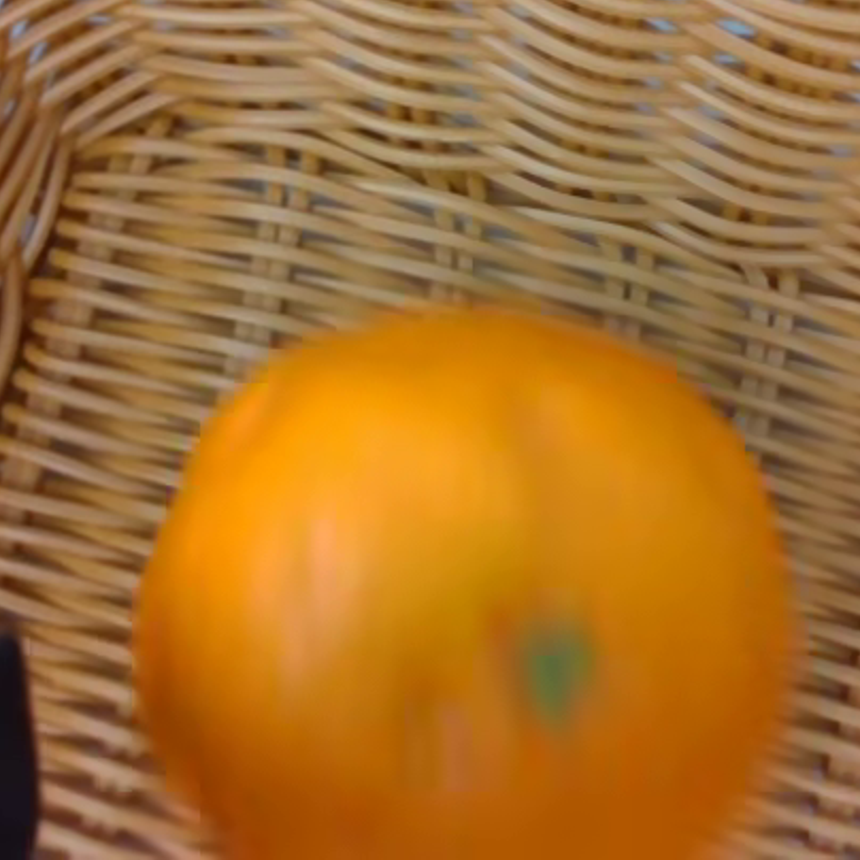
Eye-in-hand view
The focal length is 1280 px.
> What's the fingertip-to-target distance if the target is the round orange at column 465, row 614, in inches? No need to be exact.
Roughly 1 inch.
